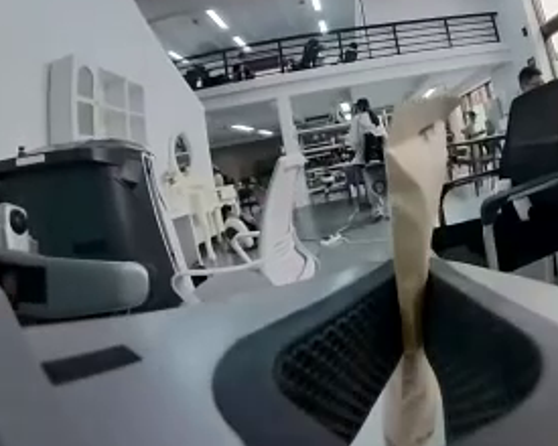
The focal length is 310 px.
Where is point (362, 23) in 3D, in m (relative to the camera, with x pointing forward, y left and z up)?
(5.237, -1.424, 3.999)

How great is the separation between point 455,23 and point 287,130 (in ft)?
13.772

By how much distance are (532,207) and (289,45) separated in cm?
637.2

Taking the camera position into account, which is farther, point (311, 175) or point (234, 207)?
point (311, 175)

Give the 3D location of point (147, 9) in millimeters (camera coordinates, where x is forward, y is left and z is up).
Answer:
(5991, 3267, 4208)

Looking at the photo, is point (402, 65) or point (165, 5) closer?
point (402, 65)

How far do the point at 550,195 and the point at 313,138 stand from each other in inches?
218.38

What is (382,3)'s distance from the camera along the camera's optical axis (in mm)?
4904

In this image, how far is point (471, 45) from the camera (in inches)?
178.50

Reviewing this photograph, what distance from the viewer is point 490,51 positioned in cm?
445.5

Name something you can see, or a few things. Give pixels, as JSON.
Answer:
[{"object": "sleeve", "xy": [414, 195]}]

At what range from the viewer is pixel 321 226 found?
4227 mm

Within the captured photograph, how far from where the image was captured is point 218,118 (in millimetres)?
6582

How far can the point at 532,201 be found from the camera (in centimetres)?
91.0

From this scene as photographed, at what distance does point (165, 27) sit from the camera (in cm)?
628.3

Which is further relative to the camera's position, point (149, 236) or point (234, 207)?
point (234, 207)

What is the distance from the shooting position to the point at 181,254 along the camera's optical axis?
1.598 m

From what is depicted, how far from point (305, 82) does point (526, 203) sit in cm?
554.1
